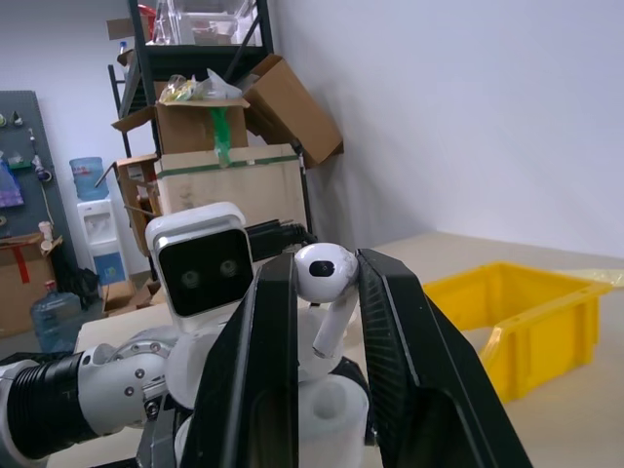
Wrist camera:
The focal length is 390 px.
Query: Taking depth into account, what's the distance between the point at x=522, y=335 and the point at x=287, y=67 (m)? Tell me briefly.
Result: The distance from the point at x=522, y=335 to the point at x=287, y=67 is 0.929 m.
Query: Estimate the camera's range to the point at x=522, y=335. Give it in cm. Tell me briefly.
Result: The range from the camera to the point at x=522, y=335 is 33.0 cm.
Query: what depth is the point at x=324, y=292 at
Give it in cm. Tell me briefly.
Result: In this image, the depth of the point at x=324, y=292 is roughly 9.8 cm.
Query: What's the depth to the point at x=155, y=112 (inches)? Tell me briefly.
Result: Looking through the camera, the point at x=155, y=112 is about 37.5 in away.
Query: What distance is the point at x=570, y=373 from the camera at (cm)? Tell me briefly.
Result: From where the picture was taken, the point at x=570, y=373 is about 37.3 cm away.
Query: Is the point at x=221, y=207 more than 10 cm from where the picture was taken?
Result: Yes
